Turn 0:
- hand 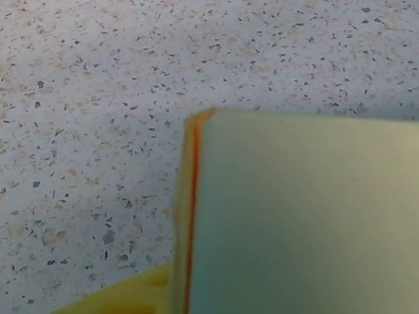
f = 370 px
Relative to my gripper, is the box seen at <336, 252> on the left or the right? right
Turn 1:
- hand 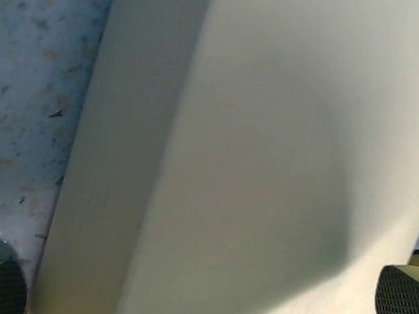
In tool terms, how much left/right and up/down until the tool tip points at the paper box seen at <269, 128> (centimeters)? right: 1.4 centimetres, up: 4.3 centimetres
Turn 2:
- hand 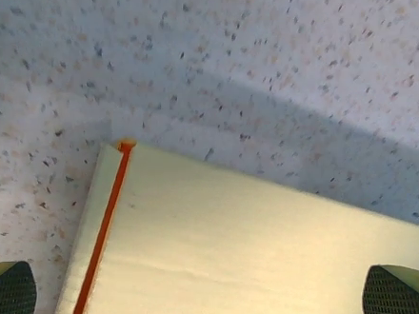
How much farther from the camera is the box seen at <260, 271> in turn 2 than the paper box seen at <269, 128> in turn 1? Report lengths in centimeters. 5.0 centimetres
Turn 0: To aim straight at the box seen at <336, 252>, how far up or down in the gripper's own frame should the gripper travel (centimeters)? up: 4.2 centimetres
